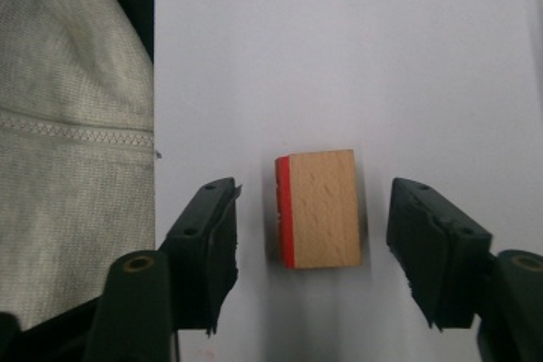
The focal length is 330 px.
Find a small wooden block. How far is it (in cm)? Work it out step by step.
Pixel: (319, 208)
Edges: (314, 153), (322, 267)
Apparent span = √((322 − 314)² + (267 − 153)²) = 114 px
Actual span ≈ 3.5 cm
Depth = focal length × actual span ÷ apparent span = 330 × 3.5 ÷ 114 = 10.1 cm
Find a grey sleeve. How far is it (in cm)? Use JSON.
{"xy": [49, 151], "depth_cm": 14.7}
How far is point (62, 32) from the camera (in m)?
0.17
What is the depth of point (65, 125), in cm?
15.3
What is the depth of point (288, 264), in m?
0.10
